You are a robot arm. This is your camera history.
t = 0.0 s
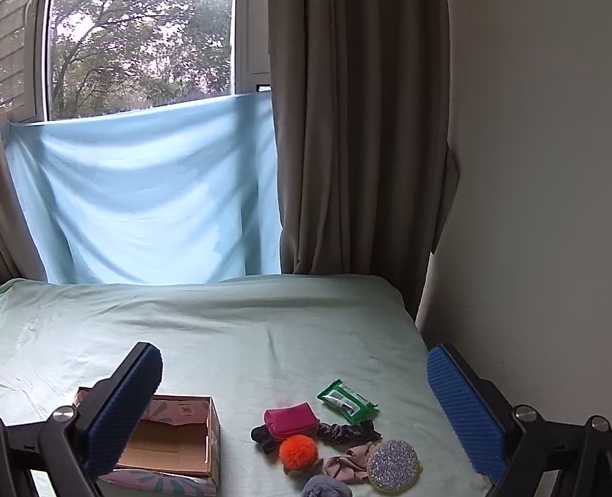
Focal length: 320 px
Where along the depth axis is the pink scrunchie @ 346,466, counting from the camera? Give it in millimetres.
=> 468 mm
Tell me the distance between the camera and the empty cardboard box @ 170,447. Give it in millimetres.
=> 478 mm
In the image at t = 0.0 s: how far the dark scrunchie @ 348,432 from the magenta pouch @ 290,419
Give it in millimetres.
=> 116 mm
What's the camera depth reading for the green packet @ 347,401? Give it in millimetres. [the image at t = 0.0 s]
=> 591 mm
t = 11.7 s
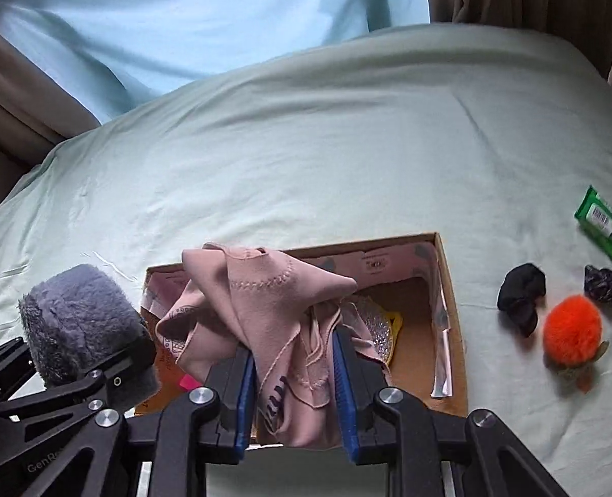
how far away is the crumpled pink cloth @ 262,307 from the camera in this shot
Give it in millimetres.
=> 109 mm
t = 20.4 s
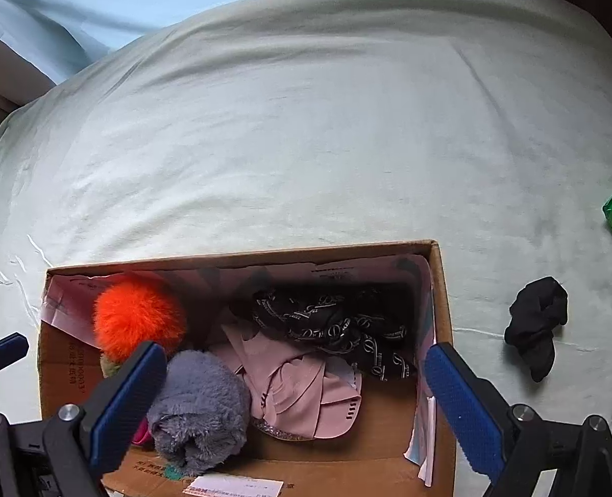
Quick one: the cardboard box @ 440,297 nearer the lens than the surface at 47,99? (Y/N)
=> Y
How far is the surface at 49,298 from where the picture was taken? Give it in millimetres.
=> 200 mm
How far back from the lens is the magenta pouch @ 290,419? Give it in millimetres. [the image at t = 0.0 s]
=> 515 mm
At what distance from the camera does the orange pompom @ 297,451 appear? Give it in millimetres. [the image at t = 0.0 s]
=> 461 mm
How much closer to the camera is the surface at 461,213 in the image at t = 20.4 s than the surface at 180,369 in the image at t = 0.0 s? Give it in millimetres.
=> 428 mm
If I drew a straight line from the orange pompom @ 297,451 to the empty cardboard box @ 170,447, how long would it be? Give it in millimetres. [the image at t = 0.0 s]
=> 253 mm
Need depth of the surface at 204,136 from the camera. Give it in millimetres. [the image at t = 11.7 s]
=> 523 mm
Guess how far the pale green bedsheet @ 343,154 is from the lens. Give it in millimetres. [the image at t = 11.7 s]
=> 421 mm
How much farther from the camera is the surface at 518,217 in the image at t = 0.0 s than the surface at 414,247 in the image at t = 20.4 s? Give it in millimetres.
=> 435 mm
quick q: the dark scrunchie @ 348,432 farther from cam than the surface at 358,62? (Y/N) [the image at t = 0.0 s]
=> N
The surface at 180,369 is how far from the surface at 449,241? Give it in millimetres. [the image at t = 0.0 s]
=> 833 mm
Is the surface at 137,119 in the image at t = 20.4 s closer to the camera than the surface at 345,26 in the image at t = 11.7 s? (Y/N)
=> Y
